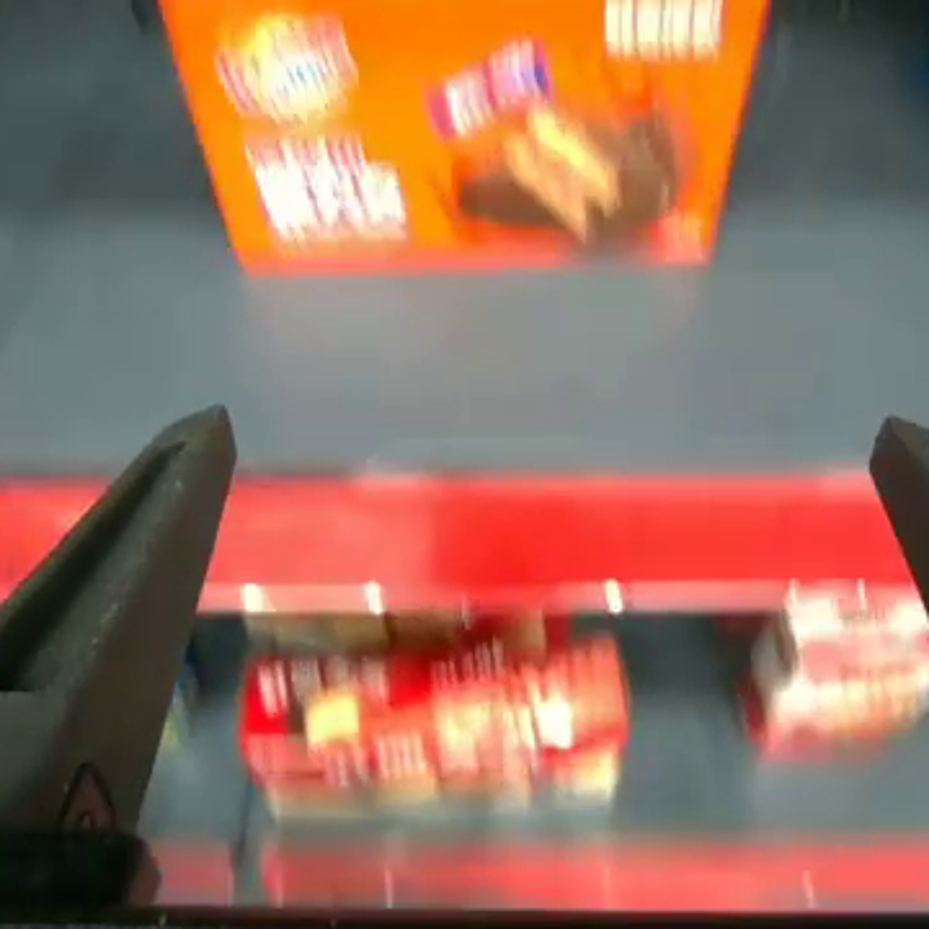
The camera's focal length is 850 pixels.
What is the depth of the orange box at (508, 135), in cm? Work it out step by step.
True size ≈ 17.3 cm
Opposite edges: (199, 135), (736, 135)
Size in the image = 736 − 199 = 537 px
Distance = focal length × true size ÷ size in the image = 850 × 17.3 ÷ 537 = 27.4 cm
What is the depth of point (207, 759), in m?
0.585
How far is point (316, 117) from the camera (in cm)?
26.6
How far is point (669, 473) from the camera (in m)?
0.246
